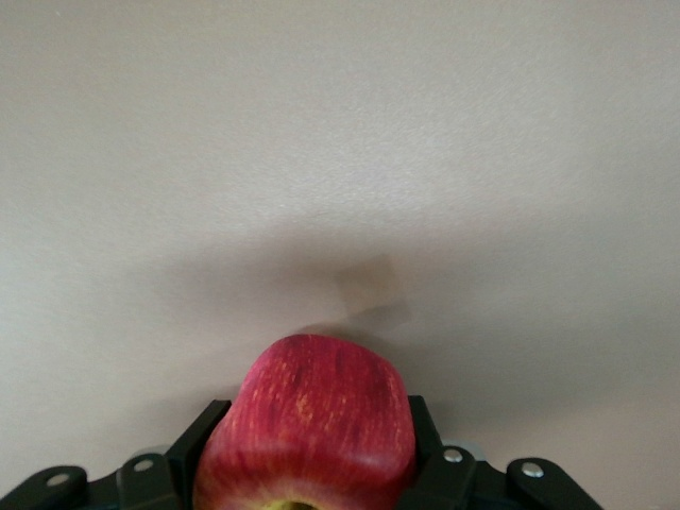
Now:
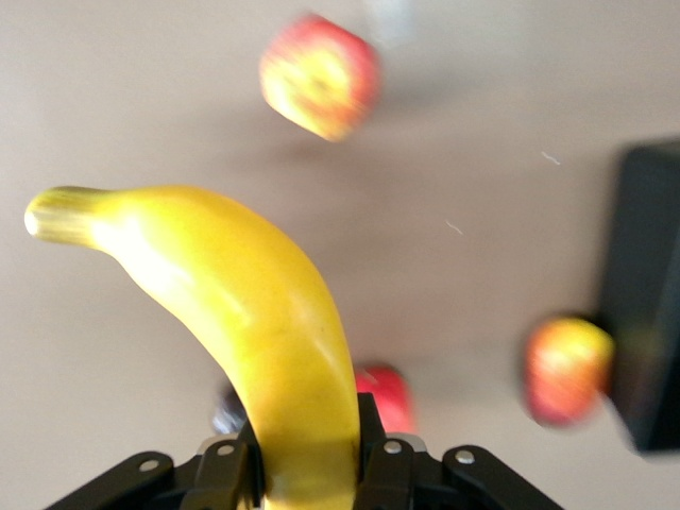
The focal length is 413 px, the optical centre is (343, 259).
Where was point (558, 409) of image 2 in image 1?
out of view
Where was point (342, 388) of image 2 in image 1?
moved
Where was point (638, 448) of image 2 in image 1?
out of view
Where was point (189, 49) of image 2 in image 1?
[45, 405]
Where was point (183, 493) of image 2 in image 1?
on the gripper
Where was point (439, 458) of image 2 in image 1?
on the gripper
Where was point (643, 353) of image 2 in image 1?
out of view
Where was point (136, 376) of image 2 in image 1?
out of view
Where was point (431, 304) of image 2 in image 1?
out of view
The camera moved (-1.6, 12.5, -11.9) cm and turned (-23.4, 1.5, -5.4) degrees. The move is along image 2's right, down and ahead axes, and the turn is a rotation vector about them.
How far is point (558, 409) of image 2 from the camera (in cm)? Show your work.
Match in image 1: out of view, so can't triangulate
Estimated depth ≈ 37.1 cm
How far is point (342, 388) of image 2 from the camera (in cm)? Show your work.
Match in image 1: it moved, so can't triangulate
Estimated depth ≈ 11.4 cm
